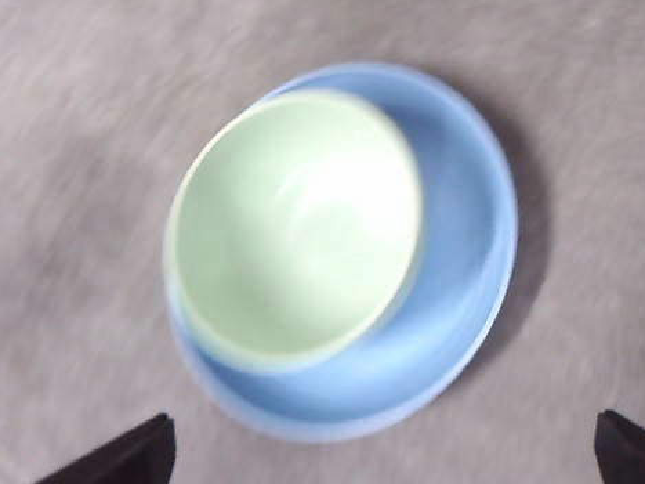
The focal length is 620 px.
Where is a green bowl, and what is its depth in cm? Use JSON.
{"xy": [296, 216], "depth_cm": 34.4}
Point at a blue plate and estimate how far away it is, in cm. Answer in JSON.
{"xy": [354, 394], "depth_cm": 31.2}
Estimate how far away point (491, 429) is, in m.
0.29
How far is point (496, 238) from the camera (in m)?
0.30
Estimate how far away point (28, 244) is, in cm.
44.5
